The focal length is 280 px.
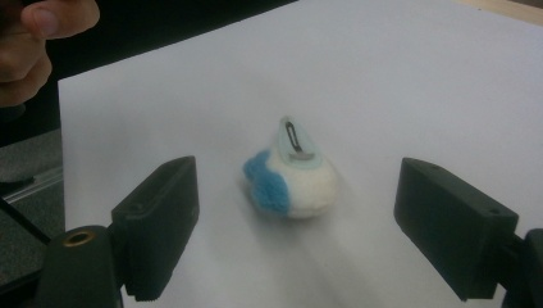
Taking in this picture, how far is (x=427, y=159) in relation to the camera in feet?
0.675

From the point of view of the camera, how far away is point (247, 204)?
0.199 m

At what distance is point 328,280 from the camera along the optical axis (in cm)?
15.7

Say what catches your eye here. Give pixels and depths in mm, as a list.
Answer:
- clip (291, 177): 164 mm

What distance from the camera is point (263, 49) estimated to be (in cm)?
34.5

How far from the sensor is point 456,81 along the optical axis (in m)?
0.262

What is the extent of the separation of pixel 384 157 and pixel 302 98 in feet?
0.328

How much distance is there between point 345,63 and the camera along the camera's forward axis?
0.304 m

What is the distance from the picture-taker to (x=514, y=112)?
22.7 cm

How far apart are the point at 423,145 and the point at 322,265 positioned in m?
0.126

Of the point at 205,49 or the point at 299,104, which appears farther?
the point at 205,49

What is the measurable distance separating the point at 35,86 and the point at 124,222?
170 millimetres

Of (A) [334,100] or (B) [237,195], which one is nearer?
(B) [237,195]

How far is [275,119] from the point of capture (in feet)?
0.841

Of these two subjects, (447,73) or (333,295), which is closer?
(333,295)

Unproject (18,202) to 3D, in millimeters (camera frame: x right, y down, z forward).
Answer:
(-1037, 194, 1137)

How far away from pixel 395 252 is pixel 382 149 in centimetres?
8.3

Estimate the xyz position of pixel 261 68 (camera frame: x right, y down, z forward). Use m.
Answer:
(-0.010, -0.098, 0.317)
